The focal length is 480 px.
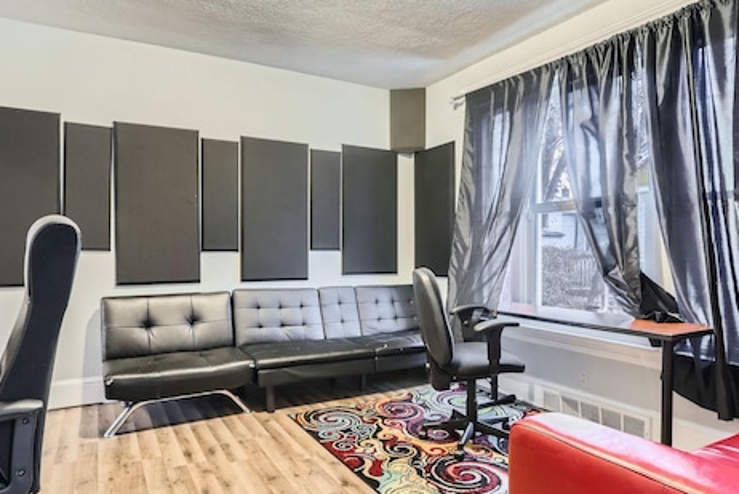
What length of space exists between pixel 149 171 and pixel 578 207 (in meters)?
3.05

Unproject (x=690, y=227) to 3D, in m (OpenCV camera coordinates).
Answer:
(1.63, -0.10, 2.40)

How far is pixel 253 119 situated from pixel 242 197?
68 centimetres

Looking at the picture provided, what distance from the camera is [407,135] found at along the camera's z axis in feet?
15.1

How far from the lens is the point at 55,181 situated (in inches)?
132

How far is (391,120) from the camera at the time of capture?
4660mm

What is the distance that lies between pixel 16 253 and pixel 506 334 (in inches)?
138

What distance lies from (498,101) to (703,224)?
178cm

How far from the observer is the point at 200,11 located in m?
3.09

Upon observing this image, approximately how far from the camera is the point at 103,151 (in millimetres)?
3511

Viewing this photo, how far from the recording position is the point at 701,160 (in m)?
2.34

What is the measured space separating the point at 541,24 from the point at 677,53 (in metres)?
1.04

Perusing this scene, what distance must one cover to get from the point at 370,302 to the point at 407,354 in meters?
0.76

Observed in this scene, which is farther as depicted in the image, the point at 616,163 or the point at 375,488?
the point at 616,163

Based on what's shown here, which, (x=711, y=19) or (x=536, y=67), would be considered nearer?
(x=711, y=19)

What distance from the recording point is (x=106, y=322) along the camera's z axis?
10.9ft

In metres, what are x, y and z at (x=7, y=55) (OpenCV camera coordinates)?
(-2.44, -1.29, 3.28)

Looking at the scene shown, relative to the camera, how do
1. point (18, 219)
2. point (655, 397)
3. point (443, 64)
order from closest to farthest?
point (655, 397)
point (18, 219)
point (443, 64)

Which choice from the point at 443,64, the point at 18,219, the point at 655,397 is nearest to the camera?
the point at 655,397

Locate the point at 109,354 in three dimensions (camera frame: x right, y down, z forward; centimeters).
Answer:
(-177, 74, 328)

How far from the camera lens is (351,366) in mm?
3449

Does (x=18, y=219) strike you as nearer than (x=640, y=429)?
No

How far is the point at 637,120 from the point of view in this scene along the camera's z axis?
269 cm
